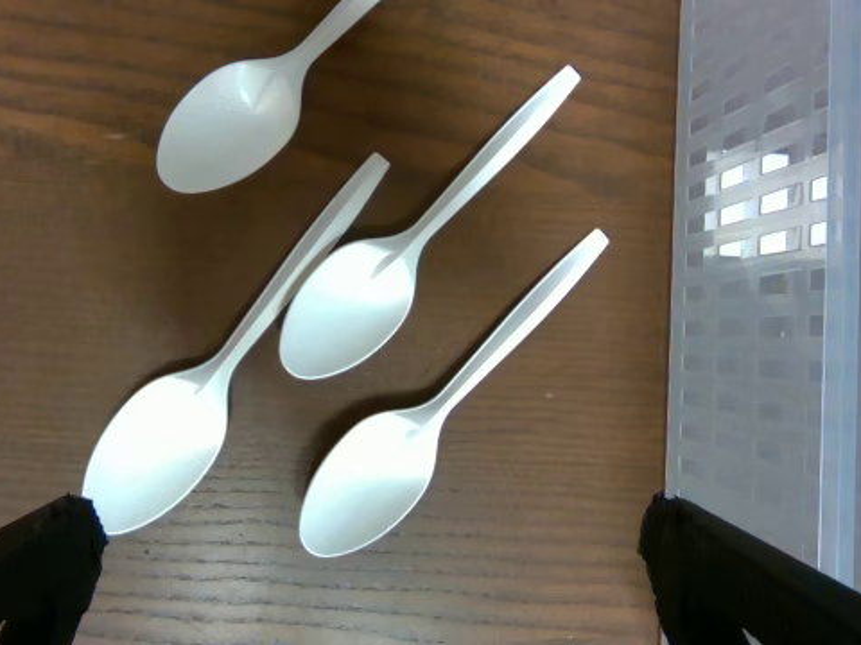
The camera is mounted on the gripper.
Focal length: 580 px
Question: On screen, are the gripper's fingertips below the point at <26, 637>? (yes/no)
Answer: no

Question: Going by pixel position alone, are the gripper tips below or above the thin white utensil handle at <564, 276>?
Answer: below

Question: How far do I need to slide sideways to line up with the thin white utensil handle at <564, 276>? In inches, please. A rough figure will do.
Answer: right: 3

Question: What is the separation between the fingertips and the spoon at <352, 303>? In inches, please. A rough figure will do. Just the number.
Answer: 5

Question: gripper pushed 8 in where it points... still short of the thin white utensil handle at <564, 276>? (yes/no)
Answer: no

